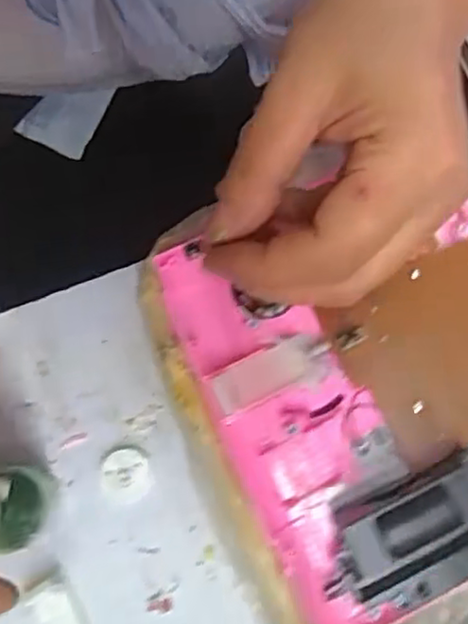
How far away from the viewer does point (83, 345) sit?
0.312 m

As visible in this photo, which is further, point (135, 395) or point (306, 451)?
point (135, 395)

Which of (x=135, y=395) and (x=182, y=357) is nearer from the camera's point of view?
(x=182, y=357)

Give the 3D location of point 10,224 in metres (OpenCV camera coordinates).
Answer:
(-0.142, -0.058, 0.421)

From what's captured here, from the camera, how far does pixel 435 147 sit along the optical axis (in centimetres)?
17.8

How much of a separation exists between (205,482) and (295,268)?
114 millimetres

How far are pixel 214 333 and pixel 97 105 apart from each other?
0.172 metres

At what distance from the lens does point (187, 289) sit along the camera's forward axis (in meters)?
0.269

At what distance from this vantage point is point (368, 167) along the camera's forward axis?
182mm

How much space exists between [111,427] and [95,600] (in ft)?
0.227

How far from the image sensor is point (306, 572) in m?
0.256

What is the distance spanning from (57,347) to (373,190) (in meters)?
0.188

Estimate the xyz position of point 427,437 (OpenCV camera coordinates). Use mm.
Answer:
(76, 48, 256)

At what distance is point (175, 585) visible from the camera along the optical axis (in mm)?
292

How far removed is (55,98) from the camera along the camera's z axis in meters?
0.359

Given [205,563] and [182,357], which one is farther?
[205,563]

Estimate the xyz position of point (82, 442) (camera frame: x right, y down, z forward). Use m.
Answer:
(-0.066, 0.056, 0.301)

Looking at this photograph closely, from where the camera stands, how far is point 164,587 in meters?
0.292

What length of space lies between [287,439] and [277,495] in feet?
0.071

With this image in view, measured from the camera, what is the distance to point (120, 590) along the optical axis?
0.293 m

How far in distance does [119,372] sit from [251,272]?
13.0 cm
